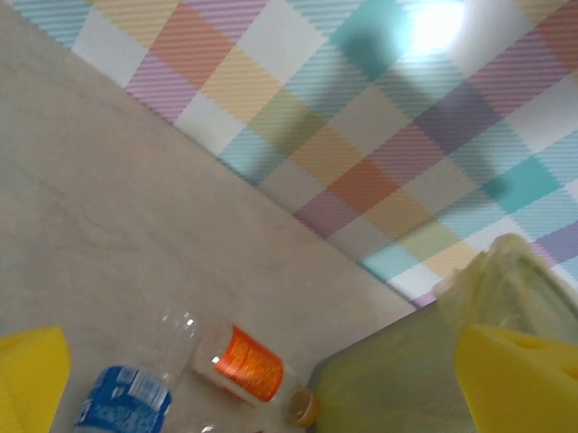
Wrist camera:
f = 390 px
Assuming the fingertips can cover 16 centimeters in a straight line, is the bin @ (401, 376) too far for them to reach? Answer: Yes.
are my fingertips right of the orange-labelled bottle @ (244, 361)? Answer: Yes.
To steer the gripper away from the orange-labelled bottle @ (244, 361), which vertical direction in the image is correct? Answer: Up.
